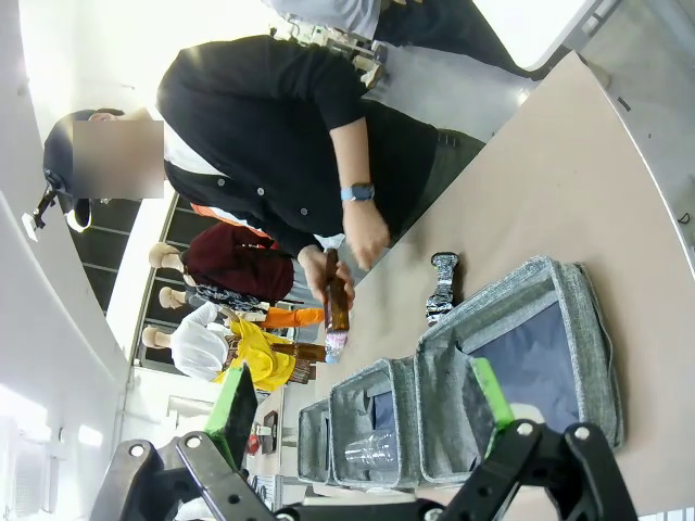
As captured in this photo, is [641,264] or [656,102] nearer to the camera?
[641,264]

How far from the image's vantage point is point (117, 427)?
4.304 metres

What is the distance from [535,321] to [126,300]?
6608mm

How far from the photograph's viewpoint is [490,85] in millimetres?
2160

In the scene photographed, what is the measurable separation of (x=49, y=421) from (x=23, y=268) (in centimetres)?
126.3

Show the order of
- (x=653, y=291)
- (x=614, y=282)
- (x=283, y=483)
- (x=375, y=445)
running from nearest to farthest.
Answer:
(x=653, y=291) → (x=614, y=282) → (x=375, y=445) → (x=283, y=483)

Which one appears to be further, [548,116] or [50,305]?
[50,305]

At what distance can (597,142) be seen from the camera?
1.351 feet

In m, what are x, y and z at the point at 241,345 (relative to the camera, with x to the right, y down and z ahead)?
(-0.702, 0.514, 2.509)

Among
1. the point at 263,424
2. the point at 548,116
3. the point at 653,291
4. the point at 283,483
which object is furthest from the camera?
the point at 263,424

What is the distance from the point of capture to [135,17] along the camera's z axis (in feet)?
12.218

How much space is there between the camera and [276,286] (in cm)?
251.1

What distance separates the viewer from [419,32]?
1112 millimetres

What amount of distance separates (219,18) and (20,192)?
3.601 metres

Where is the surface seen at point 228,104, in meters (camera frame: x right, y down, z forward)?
(-0.238, -0.324, 0.717)

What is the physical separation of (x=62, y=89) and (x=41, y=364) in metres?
3.381

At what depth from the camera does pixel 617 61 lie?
4.400 ft

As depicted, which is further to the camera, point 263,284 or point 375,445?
point 263,284

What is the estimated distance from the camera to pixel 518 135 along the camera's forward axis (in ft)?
1.856

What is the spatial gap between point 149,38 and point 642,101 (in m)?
5.334

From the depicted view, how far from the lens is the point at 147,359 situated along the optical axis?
547.5cm

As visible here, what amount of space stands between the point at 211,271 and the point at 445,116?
1913 millimetres

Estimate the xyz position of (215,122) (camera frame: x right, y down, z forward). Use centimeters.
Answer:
(-26.7, -29.3, 72.9)
